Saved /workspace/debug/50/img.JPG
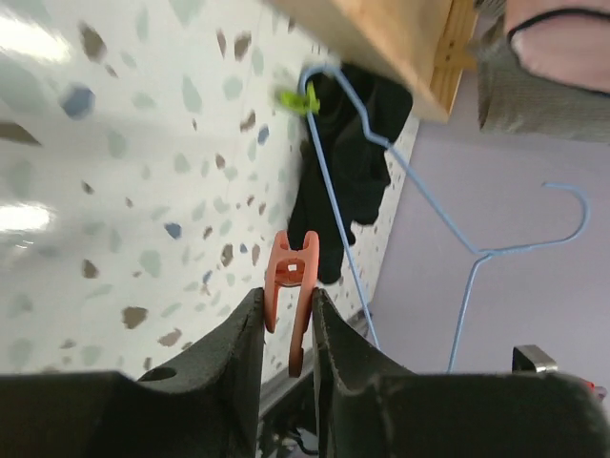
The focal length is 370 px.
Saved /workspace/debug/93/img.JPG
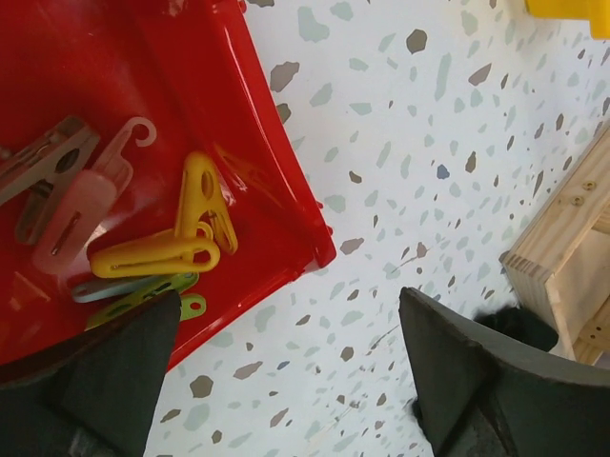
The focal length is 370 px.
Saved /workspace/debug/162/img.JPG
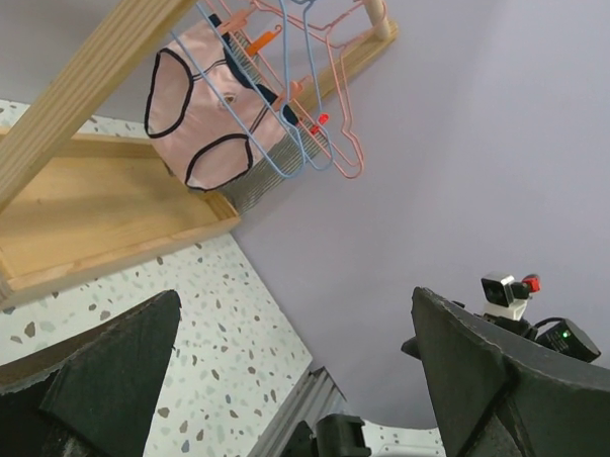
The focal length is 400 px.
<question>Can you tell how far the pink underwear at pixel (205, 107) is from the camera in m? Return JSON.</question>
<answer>{"value_m": 0.651}</answer>
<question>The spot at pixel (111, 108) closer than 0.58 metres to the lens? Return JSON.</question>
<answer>{"value": false}</answer>
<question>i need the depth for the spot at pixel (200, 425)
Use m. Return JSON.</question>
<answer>{"value_m": 0.598}</answer>
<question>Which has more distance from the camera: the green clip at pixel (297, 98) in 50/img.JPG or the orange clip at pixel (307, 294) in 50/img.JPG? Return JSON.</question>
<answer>{"value": "green clip"}</answer>
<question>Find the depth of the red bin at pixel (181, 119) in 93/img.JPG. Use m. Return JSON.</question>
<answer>{"value_m": 0.173}</answer>
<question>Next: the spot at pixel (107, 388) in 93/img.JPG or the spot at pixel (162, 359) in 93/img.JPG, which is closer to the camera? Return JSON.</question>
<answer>{"value": "spot at pixel (107, 388) in 93/img.JPG"}</answer>
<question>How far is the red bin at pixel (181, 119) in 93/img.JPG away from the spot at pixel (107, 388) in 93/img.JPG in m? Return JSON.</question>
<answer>{"value_m": 0.123}</answer>
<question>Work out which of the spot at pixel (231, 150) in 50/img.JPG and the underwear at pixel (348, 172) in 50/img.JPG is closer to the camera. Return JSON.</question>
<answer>{"value": "spot at pixel (231, 150) in 50/img.JPG"}</answer>
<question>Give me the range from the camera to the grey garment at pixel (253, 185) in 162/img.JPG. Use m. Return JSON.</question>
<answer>{"value_m": 0.797}</answer>
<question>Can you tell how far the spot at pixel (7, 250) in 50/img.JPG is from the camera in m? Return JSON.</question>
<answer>{"value_m": 0.157}</answer>
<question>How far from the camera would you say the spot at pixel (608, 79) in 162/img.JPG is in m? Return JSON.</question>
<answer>{"value_m": 0.702}</answer>
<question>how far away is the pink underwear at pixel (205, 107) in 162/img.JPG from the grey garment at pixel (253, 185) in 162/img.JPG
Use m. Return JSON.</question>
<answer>{"value_m": 0.193}</answer>
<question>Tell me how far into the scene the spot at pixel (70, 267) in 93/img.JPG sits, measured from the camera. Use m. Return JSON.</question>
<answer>{"value_m": 0.167}</answer>
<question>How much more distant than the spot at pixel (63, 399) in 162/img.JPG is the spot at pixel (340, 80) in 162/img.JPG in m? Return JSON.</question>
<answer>{"value_m": 0.756}</answer>
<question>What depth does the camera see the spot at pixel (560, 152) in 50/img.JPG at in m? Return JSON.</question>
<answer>{"value_m": 0.626}</answer>
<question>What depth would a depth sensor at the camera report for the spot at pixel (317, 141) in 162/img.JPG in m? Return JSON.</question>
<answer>{"value_m": 0.761}</answer>
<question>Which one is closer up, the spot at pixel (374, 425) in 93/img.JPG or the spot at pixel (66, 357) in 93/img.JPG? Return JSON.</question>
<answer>{"value": "spot at pixel (66, 357) in 93/img.JPG"}</answer>
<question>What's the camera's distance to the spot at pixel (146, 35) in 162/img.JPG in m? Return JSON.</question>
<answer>{"value_m": 0.361}</answer>
